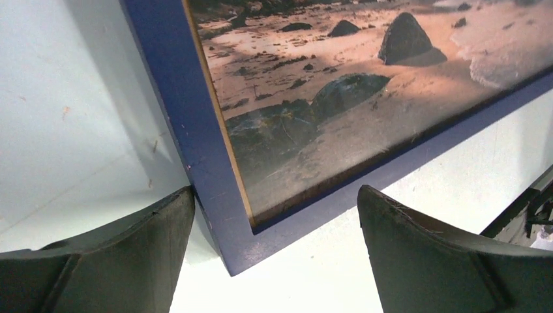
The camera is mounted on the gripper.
I need the actual distance from point (151,32) to point (1,206), not the on-screen one. Use cm. -> 9.5cm.
What's the range from the camera to point (50,231)? Use cm. -> 12.6cm.
Is point (151,32) nearer to the camera than point (248,14), or the other way round? -> Point (151,32).
Compute the depth of point (1,206) in camera coordinates. Use cm. -> 11.5cm.
Now determine: point (174,31) or point (437,298), which is farther from the camera? -> Point (174,31).
Range to point (196,109)? Use cm. -> 13.3cm.
Estimate the real-world distance between point (174,31) and point (50,231). Use cm. -> 10.5cm.
